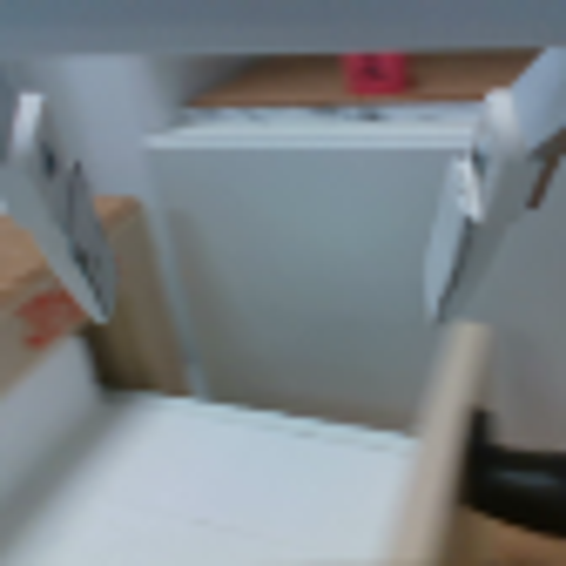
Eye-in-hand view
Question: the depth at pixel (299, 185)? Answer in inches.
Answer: 17.7

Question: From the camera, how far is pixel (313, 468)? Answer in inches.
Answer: 14.7

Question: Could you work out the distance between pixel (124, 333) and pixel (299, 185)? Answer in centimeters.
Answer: 14.4

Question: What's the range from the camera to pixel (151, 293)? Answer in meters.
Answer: 0.455

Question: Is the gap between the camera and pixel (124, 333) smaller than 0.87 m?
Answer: yes

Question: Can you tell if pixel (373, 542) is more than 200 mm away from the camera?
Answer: yes

